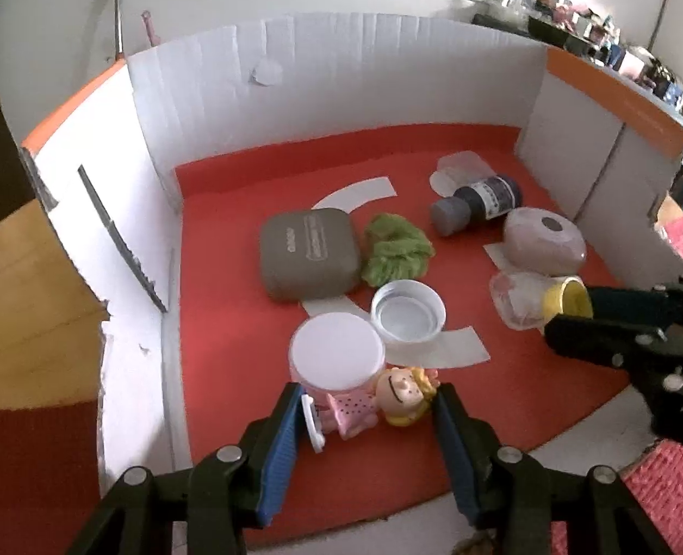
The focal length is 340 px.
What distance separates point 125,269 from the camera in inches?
4.75

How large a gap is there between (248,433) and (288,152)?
16.8 centimetres

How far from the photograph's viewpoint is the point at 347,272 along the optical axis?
0.149 meters

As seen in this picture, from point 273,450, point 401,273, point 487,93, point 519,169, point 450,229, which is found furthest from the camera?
point 519,169

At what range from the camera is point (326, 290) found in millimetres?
151

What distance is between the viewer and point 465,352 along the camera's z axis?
13.8 centimetres

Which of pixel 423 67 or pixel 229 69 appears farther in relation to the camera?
pixel 423 67

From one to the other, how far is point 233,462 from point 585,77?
27.3cm

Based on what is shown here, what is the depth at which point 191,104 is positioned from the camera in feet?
0.517

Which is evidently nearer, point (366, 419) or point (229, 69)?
point (366, 419)

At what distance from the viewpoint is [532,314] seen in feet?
0.464

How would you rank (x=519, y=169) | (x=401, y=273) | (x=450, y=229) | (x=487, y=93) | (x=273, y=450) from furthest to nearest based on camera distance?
(x=519, y=169), (x=487, y=93), (x=450, y=229), (x=401, y=273), (x=273, y=450)

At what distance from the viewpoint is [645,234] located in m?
0.141

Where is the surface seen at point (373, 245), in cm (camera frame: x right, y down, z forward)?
(1.5, -1.5, 15.5)

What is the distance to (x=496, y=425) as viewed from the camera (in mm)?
116

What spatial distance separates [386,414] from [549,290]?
3.77 inches

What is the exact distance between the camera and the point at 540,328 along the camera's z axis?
5.61 inches

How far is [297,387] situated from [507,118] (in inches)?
9.65

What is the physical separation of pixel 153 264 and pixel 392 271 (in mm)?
118

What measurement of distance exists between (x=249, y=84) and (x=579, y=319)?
203 mm

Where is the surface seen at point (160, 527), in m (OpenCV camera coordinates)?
(-0.045, 0.057, 0.054)

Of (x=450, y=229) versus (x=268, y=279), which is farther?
(x=450, y=229)

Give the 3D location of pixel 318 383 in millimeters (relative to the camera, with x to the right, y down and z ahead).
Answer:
(-9, 38, 117)
